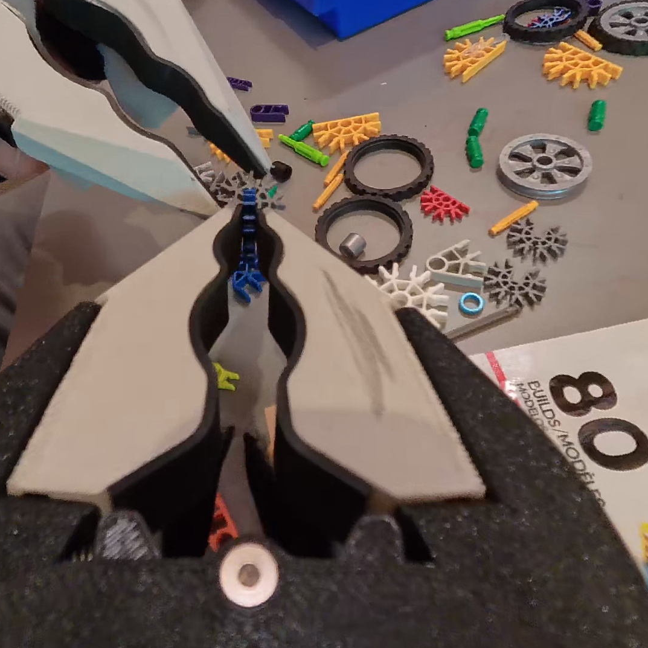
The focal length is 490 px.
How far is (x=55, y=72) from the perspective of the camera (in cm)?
12.1

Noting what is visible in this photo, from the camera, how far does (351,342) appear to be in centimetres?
9.0

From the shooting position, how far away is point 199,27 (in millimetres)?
352

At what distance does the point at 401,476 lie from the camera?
0.07 meters

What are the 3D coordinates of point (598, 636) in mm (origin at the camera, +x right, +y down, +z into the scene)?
(27, 31, 60)

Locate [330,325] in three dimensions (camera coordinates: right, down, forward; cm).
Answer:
(0.0, -0.1, 9.3)

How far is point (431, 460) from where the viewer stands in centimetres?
7.3

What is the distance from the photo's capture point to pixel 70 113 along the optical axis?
0.12 m

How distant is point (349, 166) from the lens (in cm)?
25.0

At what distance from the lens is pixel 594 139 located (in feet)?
0.82

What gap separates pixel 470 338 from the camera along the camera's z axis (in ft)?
0.67
